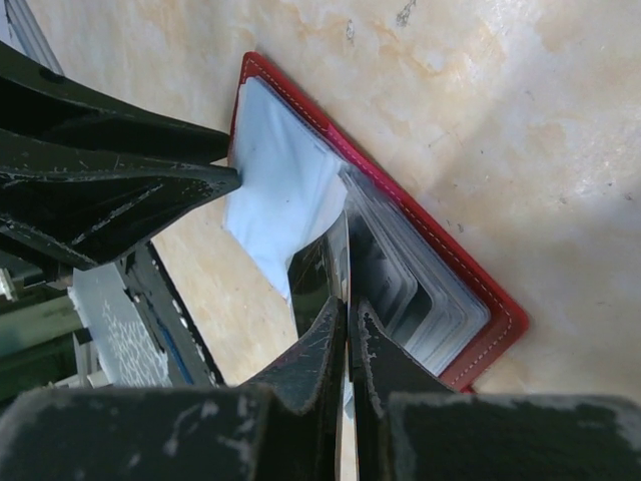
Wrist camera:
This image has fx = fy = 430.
Give the depth of pixel <329, 373> relative to the camera. Use cm. Roughly is fine. Use a full sentence. Relative to the camera, pixel <329, 373> sits at a depth of 8 centimeters.
Who's farther from the camera here, pixel <425, 85> or pixel <268, 89>? Use a full sentence. Between pixel <425, 85> and pixel <268, 89>, the more distant from the lens is pixel <268, 89>.
If you measured from the camera, would pixel <93, 116> or pixel <190, 33> be closer? Use a full sentence. Of pixel <93, 116> and pixel <190, 33>, nearest the camera position is pixel <93, 116>.
Tell me if pixel <394, 20> is beyond 30 centimeters from the camera. (yes/no) No
How far does pixel <259, 247> lie from the point of view of this shot? Use cm. Roughly is fine. Use a full sentence. As far as I can tell, pixel <259, 247> is 23 centimeters from the camera.
